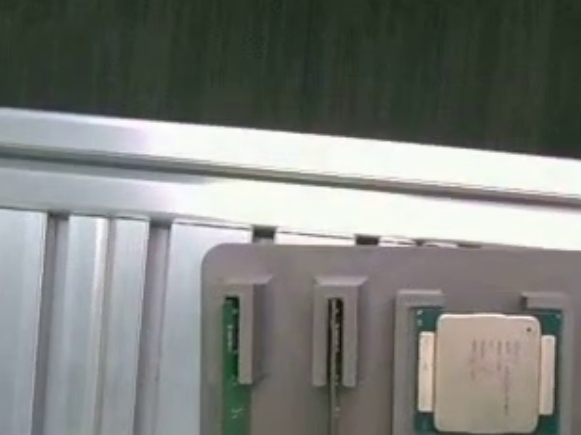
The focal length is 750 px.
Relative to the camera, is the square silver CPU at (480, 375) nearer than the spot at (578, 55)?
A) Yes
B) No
A
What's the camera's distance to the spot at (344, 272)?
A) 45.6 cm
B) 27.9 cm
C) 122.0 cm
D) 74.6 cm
B
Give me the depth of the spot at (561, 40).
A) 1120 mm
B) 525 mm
A
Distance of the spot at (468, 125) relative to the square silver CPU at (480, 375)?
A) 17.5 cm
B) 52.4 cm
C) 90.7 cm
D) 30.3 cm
C
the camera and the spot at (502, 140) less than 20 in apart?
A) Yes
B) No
B
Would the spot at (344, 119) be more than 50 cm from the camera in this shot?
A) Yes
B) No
A
